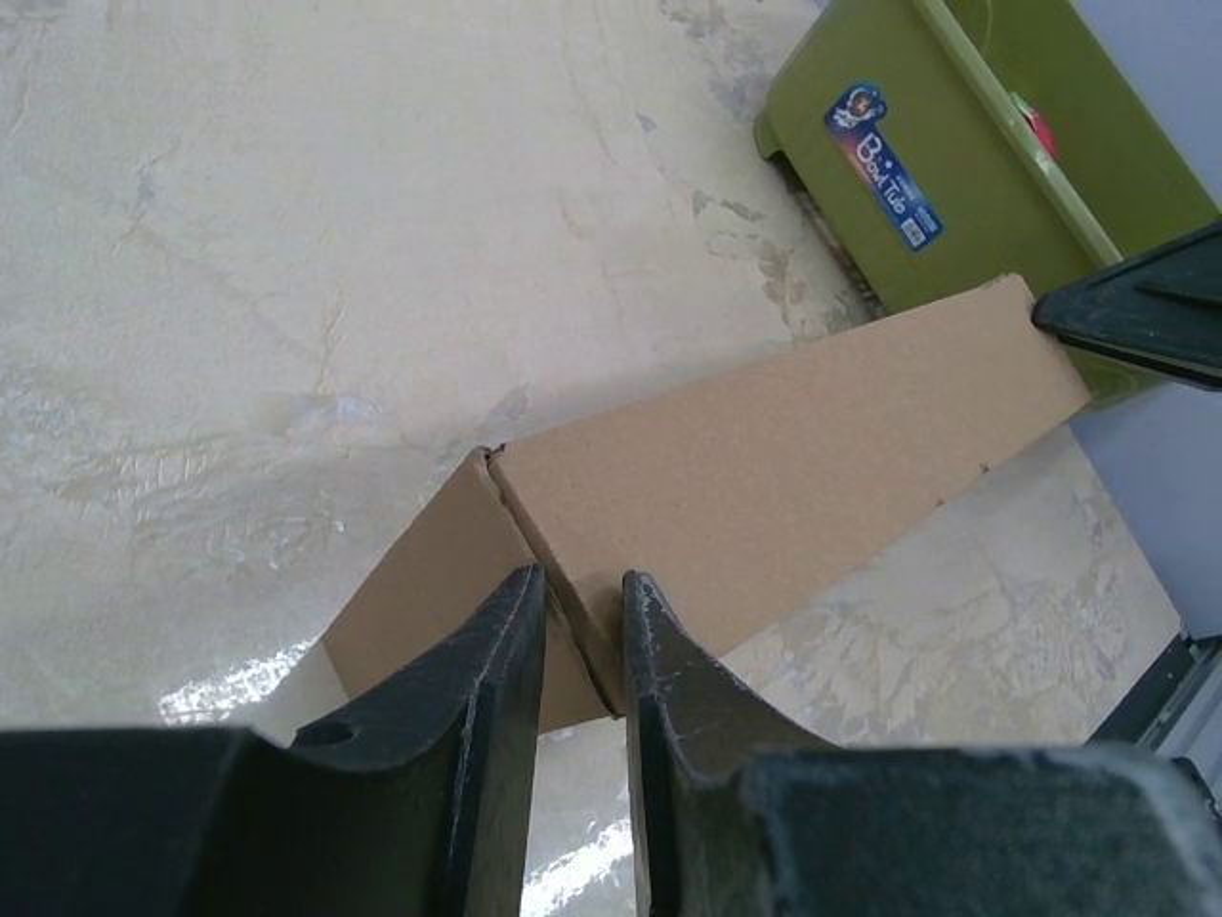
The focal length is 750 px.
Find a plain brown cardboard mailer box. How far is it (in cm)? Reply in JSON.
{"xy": [749, 486], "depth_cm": 18.3}
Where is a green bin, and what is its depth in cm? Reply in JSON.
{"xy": [1033, 214], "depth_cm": 44.8}
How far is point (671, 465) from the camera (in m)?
0.17
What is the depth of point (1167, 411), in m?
0.65
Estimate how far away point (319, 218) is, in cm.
36.7
